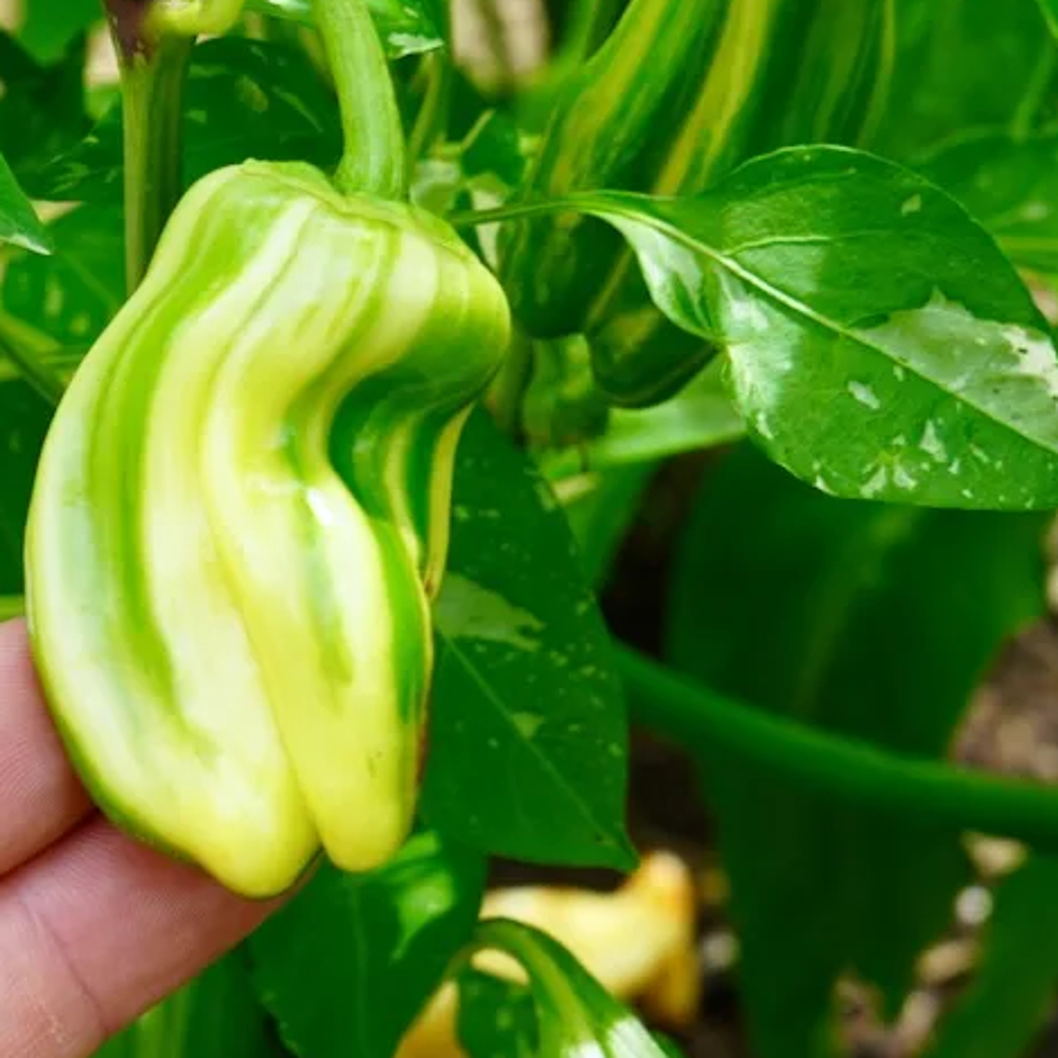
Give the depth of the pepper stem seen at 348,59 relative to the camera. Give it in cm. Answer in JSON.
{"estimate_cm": 26.4}
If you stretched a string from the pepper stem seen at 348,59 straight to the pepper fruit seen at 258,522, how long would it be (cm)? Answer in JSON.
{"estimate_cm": 3.8}
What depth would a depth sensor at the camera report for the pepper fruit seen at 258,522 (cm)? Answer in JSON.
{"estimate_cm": 26.0}
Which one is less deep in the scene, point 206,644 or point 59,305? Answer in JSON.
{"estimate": "point 206,644"}
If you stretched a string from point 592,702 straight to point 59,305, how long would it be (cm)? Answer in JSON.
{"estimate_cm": 7.5}
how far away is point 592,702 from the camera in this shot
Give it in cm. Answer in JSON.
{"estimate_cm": 30.4}
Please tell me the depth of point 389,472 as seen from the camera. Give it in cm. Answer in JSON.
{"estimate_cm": 26.9}
